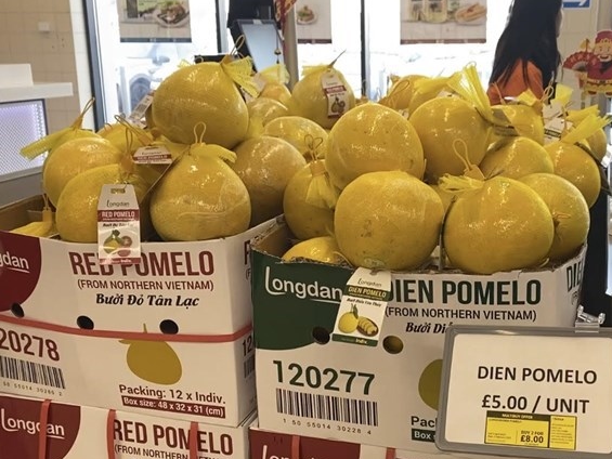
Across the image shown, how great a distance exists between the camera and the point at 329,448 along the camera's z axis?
3.31ft

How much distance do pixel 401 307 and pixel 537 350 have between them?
205 millimetres

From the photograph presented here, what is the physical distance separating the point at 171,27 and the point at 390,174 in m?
6.17

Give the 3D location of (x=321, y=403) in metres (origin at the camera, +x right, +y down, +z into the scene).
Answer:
(0.02, 0.24, 1.00)

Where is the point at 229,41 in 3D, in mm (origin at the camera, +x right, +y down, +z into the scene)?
(-746, -1823, 6960)

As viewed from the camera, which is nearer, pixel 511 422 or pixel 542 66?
pixel 511 422

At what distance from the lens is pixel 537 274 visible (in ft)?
2.88

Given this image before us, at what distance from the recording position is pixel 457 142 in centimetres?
107

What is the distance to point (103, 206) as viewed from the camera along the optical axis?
104 cm

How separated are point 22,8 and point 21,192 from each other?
5635 mm

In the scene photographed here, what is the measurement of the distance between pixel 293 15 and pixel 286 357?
180 centimetres

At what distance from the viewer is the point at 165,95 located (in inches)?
44.7

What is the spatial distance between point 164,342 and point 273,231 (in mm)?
235

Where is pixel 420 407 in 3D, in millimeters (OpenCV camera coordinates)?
(153, 238, 959)

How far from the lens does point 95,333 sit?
109cm

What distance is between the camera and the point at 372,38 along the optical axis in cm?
654

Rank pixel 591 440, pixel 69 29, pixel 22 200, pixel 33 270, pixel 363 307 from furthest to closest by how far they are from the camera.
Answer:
1. pixel 69 29
2. pixel 22 200
3. pixel 33 270
4. pixel 363 307
5. pixel 591 440

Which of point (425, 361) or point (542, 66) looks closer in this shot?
point (425, 361)

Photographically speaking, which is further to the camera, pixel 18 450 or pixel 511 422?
pixel 18 450

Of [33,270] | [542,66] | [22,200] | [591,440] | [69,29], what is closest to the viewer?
[591,440]

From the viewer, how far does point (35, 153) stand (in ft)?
4.30

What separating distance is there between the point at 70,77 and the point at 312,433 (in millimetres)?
6064

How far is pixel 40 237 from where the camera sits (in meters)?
1.09
